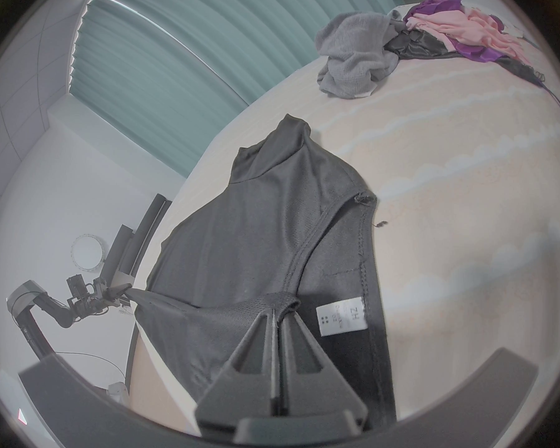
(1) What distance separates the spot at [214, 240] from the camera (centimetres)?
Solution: About 24.0 cm.
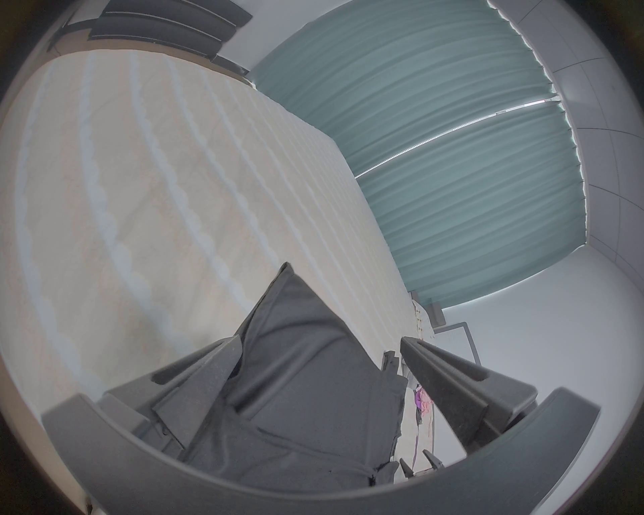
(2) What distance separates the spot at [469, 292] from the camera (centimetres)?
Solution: About 161.3 cm.
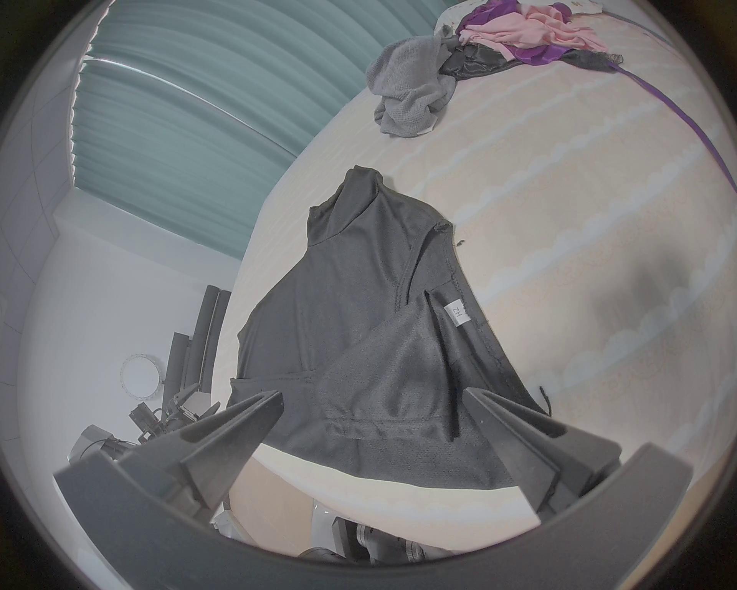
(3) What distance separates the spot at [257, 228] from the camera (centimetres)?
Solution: About 108.5 cm.
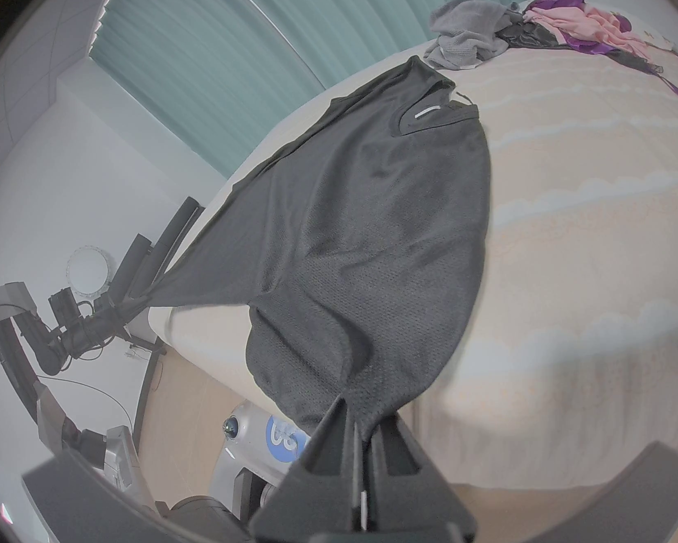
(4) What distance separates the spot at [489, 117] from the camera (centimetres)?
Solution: About 14.4 cm.
